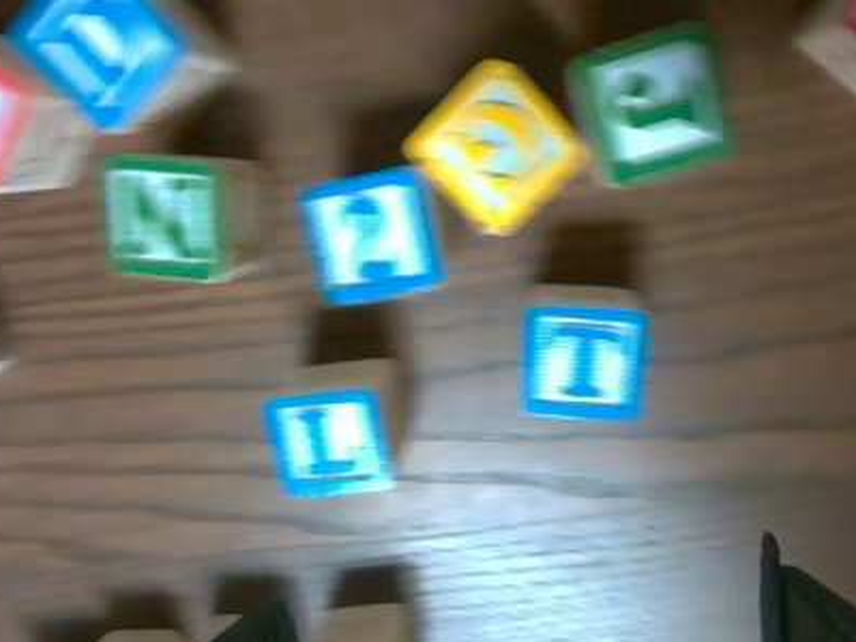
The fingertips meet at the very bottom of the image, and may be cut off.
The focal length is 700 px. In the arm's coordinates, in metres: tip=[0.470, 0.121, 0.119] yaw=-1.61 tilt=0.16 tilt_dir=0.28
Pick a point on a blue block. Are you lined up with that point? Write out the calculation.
Blue block: at (367, 213)
Where the gripper would land: (531, 417)
Gap right in the picture ≈ -0.041 m
Gap up in the picture ≈ 0.053 m
Picture right, in the arm's axes = (cos(yaw), sin(yaw)) = (cos(-1.61), sin(-1.61)) = (-0.039, -0.999)
Picture up, in the arm's axes = (-sin(yaw), cos(yaw)) = (0.999, -0.039)
Move = gap right × picture right + gap up × picture up = -0.041 × (-0.039, -0.999) + 0.053 × (0.999, -0.039) = (0.055, 0.039) m
Goal = tip + move = (0.470, 0.121) + (0.055, 0.039) = (0.525, 0.160) m
Length of the move = √(0.055² + 0.039²) = 0.067 m
Lined up (within 0.02 m)? 0.067 ≥ 0.02, so no
